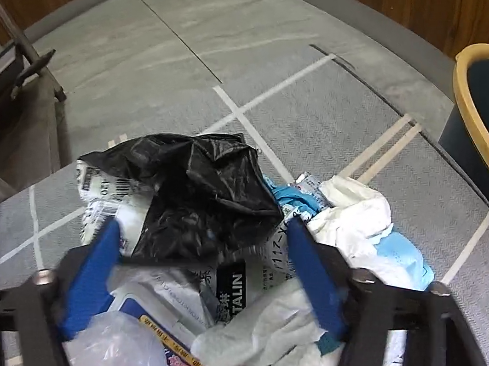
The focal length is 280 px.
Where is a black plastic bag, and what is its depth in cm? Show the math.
Pixel: (213, 207)
Opposite edges: (160, 134), (212, 262)
Size in the image = √((212 - 160)² + (262 - 134)²) = 138 px
Real size ≈ 6.5 cm
Depth = focal length · real size / size in the image = 280 · 6.5 / 138 = 13.2 cm
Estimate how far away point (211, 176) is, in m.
0.127
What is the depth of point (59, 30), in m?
1.216
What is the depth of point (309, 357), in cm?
8.5
